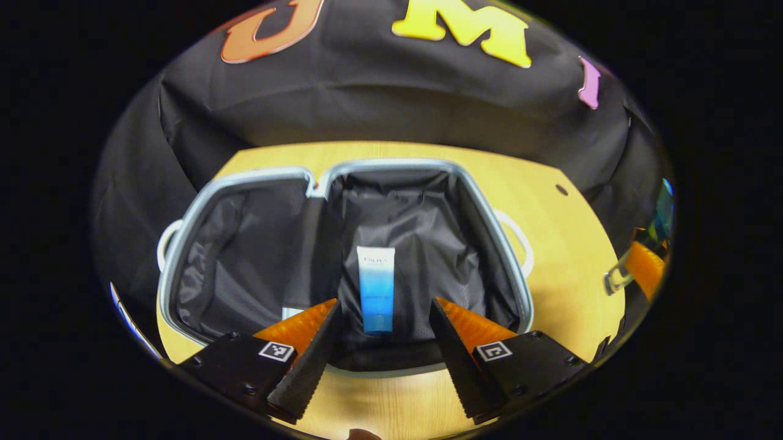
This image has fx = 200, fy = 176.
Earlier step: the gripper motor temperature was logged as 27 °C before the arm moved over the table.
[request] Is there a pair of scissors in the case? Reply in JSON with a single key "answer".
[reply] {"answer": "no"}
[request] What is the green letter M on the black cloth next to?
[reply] The M is yellow, beside the U.
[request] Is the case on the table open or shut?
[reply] Open
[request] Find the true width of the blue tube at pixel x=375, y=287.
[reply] Roughly 39 mm.
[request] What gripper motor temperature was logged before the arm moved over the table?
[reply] The logged gripper motor temperature was 27 °C.
